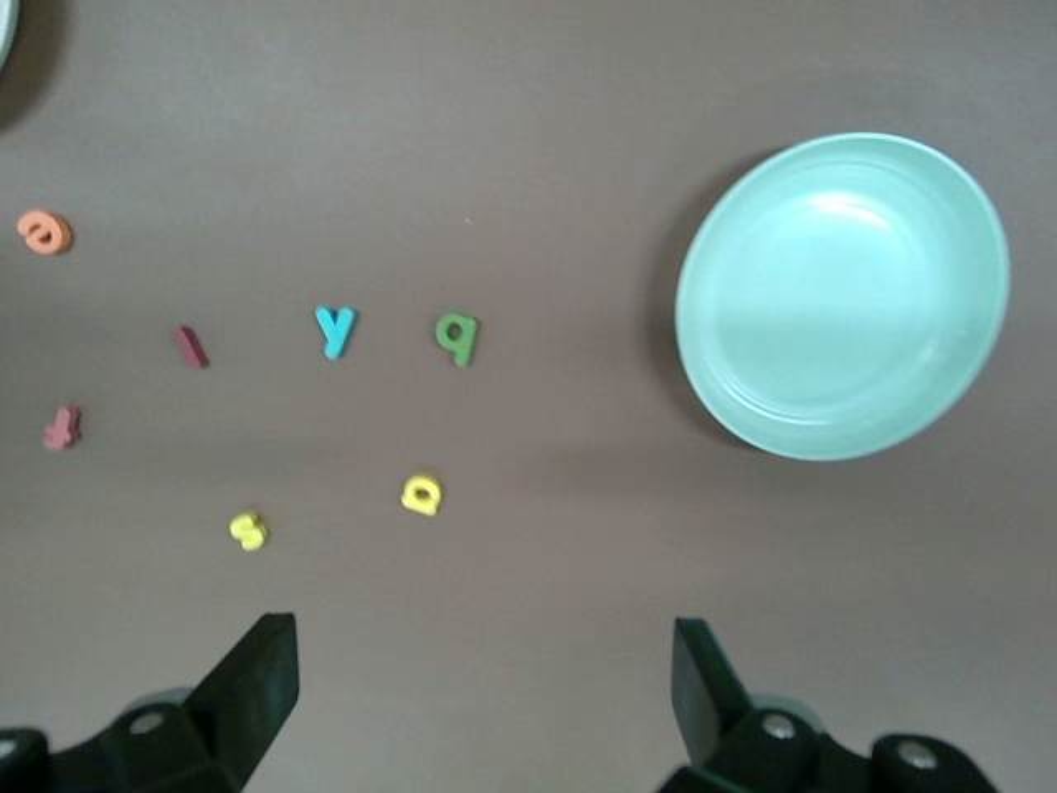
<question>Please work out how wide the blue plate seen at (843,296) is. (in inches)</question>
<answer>7.8 in wide.</answer>
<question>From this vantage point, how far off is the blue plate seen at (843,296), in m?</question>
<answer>It's roughly 0.405 m from the lens.</answer>
